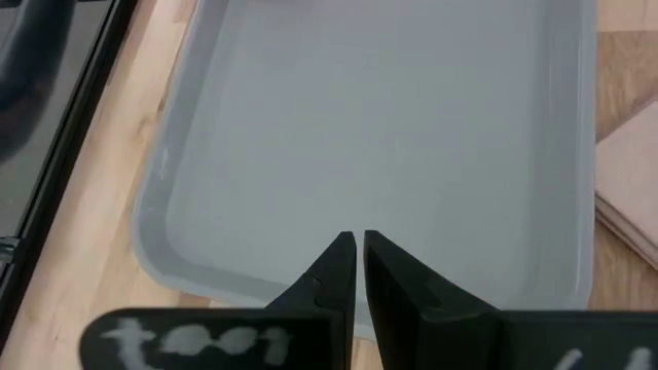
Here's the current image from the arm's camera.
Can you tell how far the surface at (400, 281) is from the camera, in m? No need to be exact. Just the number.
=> 0.07
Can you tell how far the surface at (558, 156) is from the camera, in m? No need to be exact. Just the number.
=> 0.23
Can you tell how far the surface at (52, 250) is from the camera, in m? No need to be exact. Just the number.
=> 0.35
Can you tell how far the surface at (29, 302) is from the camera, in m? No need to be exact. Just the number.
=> 0.34
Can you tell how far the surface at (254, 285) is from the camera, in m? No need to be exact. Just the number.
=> 0.27
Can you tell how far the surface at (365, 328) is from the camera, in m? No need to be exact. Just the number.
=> 0.23
